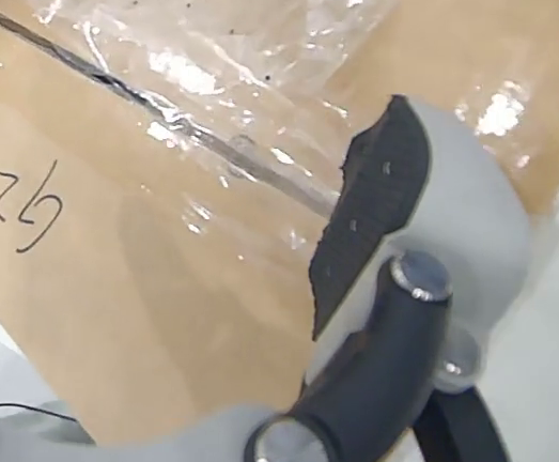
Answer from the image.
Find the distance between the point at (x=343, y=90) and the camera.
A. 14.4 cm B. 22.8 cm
A. 14.4 cm
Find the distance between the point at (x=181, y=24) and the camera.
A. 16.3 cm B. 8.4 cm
A. 16.3 cm
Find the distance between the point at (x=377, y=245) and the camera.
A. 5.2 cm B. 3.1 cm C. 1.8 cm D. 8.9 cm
D. 8.9 cm
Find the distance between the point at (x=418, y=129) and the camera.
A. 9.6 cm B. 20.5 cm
A. 9.6 cm
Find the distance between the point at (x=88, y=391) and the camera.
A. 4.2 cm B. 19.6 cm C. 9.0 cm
B. 19.6 cm
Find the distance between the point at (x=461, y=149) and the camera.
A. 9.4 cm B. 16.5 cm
A. 9.4 cm
